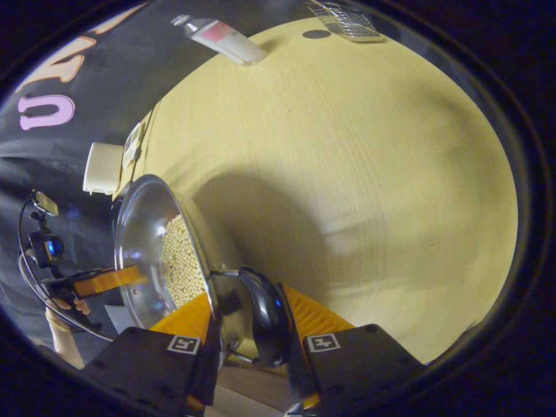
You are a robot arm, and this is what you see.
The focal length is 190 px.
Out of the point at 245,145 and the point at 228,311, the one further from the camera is the point at 245,145.
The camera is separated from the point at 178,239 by 22.7 centimeters.
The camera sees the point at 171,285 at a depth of 23.1 centimeters.
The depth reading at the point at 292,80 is 17.1 centimeters.
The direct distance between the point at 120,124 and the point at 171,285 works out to 61.0 centimeters.
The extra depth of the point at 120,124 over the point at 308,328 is 31.7 centimeters.
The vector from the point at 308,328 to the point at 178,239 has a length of 21.9 centimeters.
